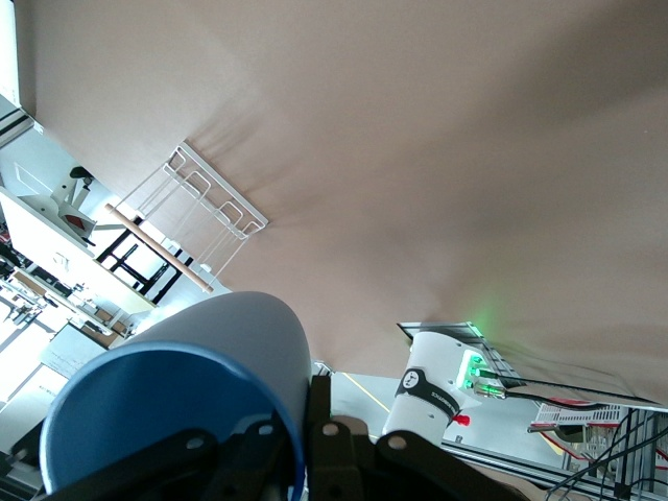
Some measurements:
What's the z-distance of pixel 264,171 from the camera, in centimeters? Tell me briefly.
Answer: 73 cm or so.
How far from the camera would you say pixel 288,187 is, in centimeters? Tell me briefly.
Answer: Its depth is about 73 cm.
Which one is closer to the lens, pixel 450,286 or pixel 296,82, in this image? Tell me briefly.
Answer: Pixel 296,82 is nearer the lens.
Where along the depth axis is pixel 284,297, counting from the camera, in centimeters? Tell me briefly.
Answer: 116 cm from the camera.
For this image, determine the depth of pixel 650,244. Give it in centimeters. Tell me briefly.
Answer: 47 cm or so.
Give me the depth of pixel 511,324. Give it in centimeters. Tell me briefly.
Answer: Roughly 72 cm.
